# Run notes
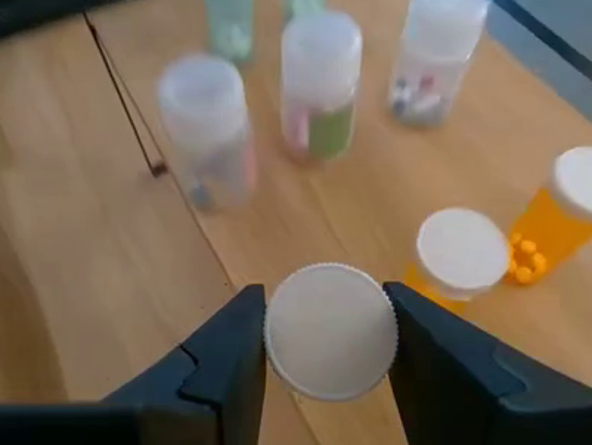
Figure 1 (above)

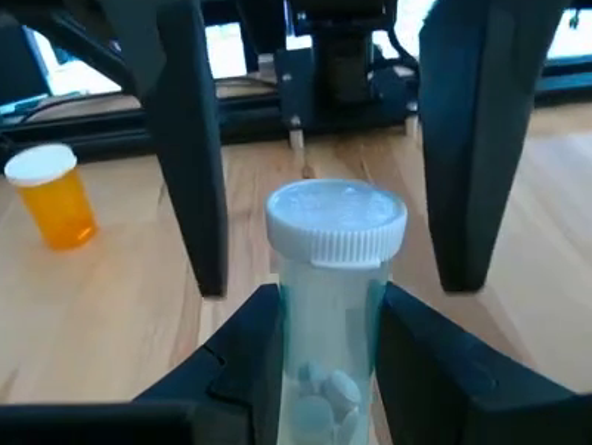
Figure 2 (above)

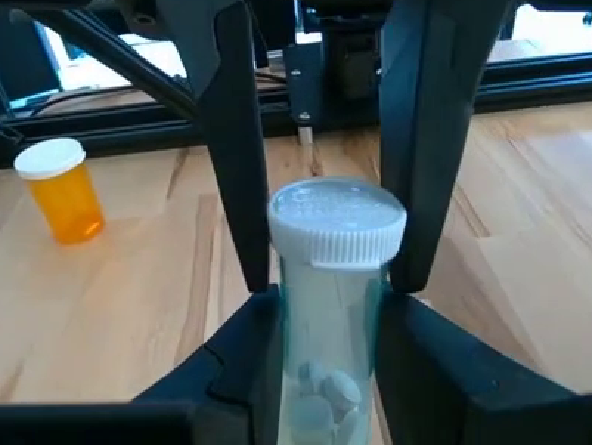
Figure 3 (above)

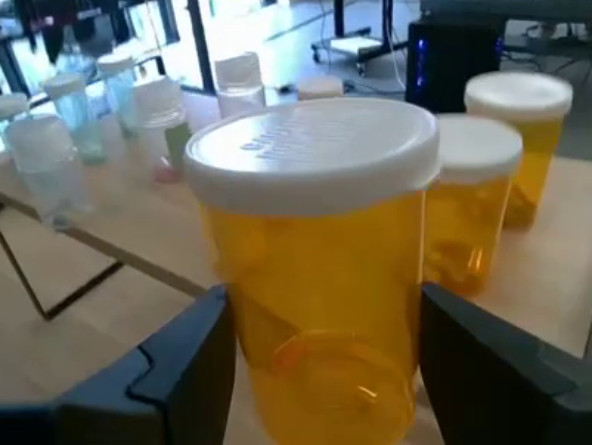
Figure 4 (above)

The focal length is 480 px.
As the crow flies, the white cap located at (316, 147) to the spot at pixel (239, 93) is 25.5 cm.
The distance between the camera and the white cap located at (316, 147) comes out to 8.3 cm.
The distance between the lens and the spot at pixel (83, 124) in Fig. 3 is 47.7 cm.
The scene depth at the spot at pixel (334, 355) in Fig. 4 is 9.1 cm.
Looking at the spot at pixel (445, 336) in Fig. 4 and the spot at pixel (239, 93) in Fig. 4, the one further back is the spot at pixel (239, 93) in Fig. 4.
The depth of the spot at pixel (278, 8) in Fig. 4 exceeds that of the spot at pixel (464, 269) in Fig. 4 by 492.5 cm.
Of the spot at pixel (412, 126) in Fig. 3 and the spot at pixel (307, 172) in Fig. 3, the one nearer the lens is the spot at pixel (412, 126) in Fig. 3.
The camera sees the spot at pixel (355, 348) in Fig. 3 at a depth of 9.7 cm.
